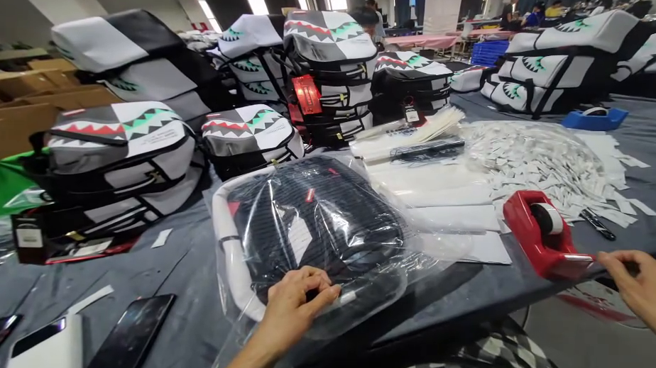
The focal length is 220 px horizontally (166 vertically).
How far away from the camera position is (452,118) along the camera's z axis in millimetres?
759

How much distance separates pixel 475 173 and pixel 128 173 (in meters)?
0.953

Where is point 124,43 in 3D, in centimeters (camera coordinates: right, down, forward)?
(-64.8, -61.0, 79.0)

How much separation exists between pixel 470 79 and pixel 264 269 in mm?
1581

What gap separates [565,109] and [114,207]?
1.786 m

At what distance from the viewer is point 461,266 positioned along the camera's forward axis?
0.440 meters

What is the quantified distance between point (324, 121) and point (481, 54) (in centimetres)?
599.5

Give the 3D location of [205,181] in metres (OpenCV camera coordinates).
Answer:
(-0.419, -0.024, 0.904)

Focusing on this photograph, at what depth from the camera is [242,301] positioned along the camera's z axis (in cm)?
43.1

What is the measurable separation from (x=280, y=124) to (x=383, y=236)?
70.9 centimetres

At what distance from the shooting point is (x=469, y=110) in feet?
3.313

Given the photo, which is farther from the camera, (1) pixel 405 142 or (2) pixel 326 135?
(2) pixel 326 135

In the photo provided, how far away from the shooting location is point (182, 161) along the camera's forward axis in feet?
2.668

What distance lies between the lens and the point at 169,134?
80.0cm

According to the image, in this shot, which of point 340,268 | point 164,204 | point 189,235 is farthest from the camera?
point 164,204

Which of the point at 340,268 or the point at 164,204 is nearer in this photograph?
the point at 340,268

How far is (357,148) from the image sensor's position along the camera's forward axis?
834 mm

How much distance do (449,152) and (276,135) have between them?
63.7 centimetres

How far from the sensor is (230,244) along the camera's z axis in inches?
20.04

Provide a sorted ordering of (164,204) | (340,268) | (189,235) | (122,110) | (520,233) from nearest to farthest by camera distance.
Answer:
(340,268) < (520,233) < (189,235) < (164,204) < (122,110)

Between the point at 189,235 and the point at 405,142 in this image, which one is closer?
the point at 189,235

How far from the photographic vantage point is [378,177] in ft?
2.249

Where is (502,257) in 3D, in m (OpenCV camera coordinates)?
(0.359, 0.205, 0.431)
